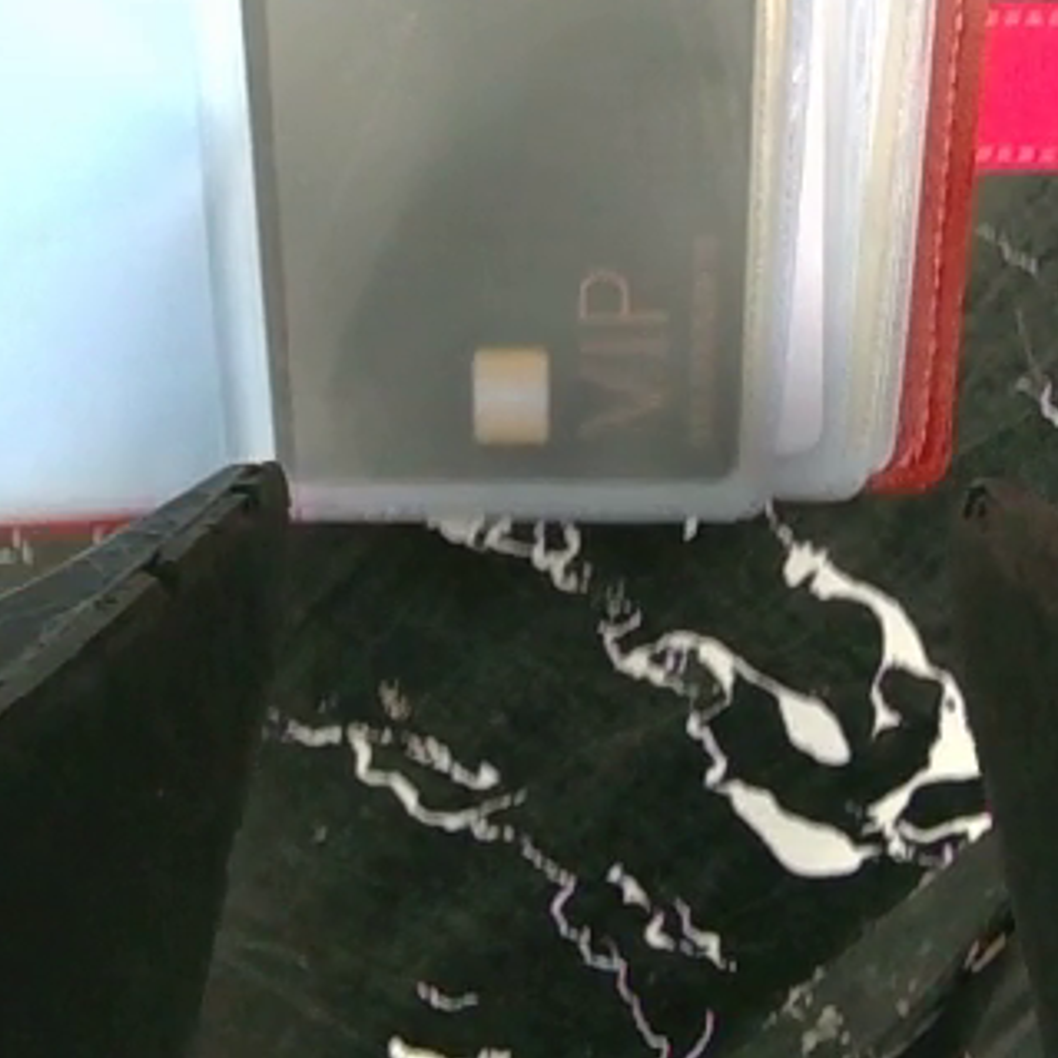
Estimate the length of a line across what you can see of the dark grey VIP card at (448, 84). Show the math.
Actual span ≈ 5.3 cm
Edge pixels: (253, 84), (754, 84)
Span in pixels = 754 - 253 = 501 px
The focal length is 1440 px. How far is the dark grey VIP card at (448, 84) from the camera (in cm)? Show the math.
Depth = focal length · actual span / span in pixels = 1440 · 5.3 / 501 = 15.2 cm
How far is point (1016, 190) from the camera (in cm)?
18.6
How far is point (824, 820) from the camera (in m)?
0.214
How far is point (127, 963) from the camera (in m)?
0.105
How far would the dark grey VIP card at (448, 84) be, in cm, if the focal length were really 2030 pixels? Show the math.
Depth = focal length · actual span / span in pixels = 2030 · 5.3 / 501 = 21.5 cm
